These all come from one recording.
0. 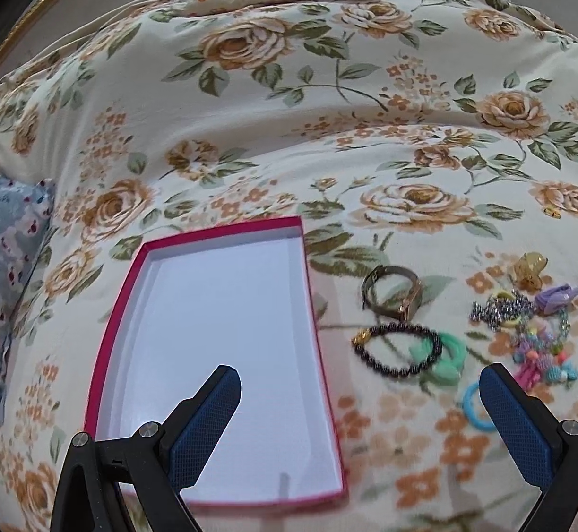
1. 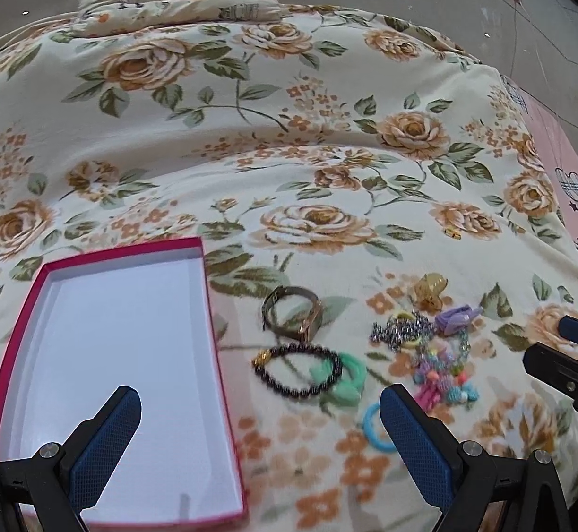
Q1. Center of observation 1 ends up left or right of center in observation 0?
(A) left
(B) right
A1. B

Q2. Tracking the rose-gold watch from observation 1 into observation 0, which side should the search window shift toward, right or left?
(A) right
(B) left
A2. A

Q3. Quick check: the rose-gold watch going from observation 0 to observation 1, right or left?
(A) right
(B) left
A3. B

